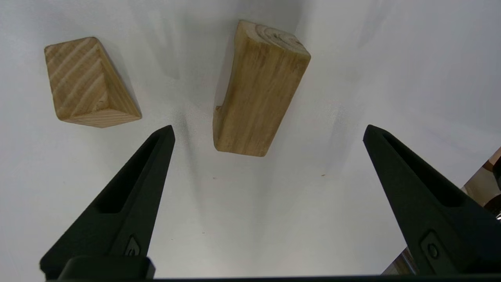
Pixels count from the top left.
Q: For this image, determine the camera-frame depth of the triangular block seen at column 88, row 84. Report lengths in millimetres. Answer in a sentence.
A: Measured from the camera, the triangular block seen at column 88, row 84 is 116 millimetres away.
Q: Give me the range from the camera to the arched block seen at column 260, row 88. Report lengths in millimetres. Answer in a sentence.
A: Looking through the camera, the arched block seen at column 260, row 88 is about 114 millimetres away.
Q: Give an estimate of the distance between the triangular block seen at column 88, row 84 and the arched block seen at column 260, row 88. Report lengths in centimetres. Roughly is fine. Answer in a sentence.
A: The estimated distance from the arched block seen at column 260, row 88 to the triangular block seen at column 88, row 84 is 8 centimetres.
